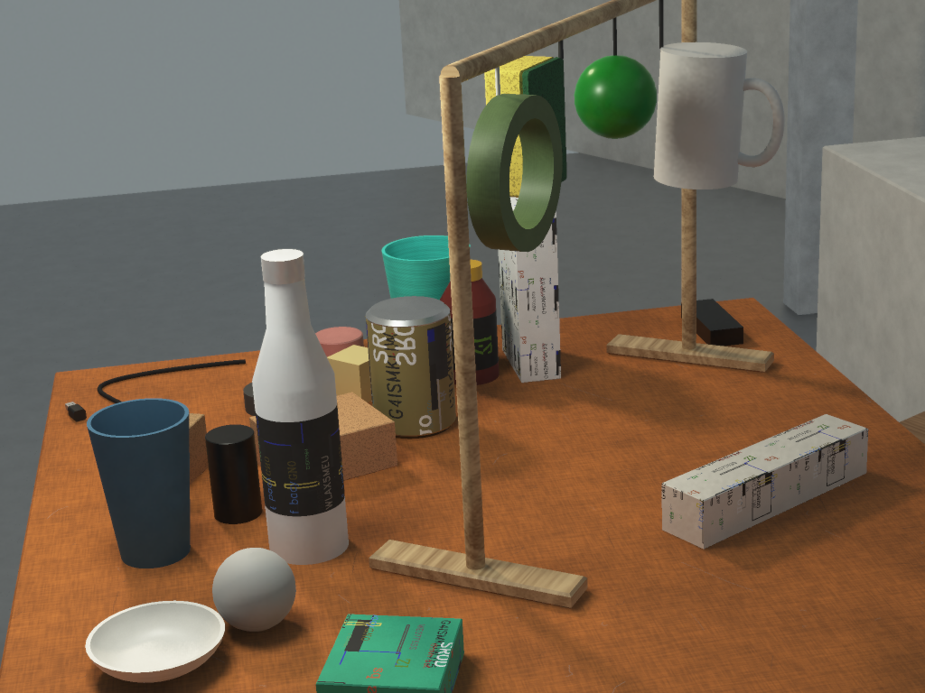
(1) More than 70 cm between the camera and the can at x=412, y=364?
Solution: Yes.
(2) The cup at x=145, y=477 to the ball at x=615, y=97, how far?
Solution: 47 cm.
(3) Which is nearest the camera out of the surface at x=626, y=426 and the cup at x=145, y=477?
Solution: The cup at x=145, y=477.
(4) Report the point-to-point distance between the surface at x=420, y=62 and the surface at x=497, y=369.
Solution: 540 cm.
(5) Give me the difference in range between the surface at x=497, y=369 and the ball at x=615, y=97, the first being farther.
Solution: 26 cm.
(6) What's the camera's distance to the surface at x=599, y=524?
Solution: 119 cm.
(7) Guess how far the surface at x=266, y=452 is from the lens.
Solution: 113 cm.
